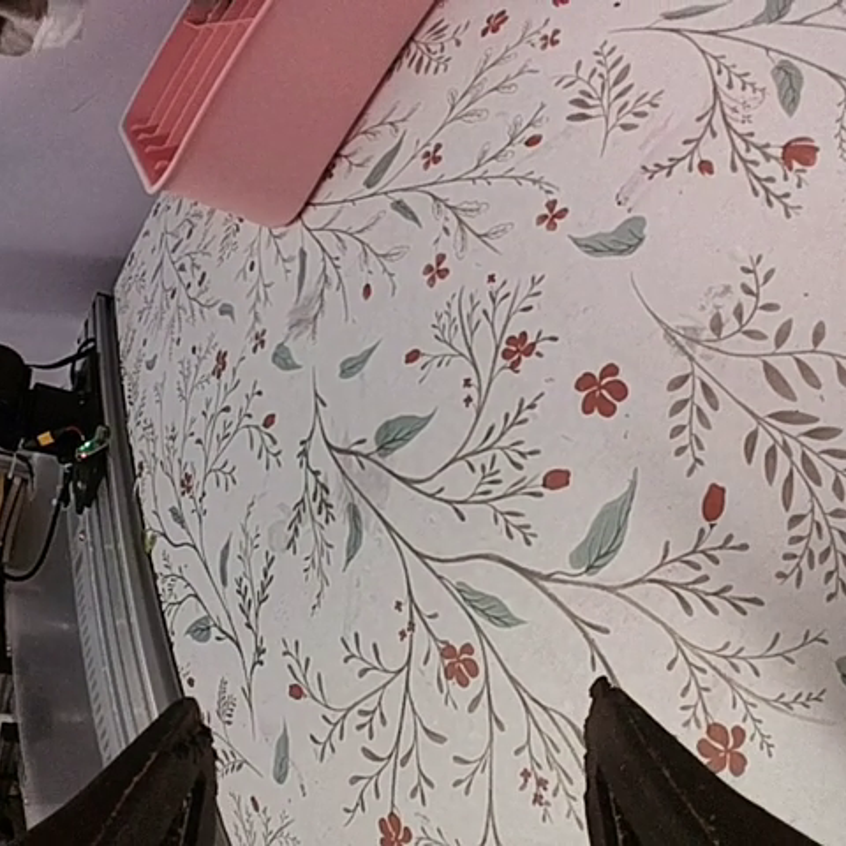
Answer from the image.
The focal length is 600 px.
the pink tray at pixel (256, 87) left or right of hand - left
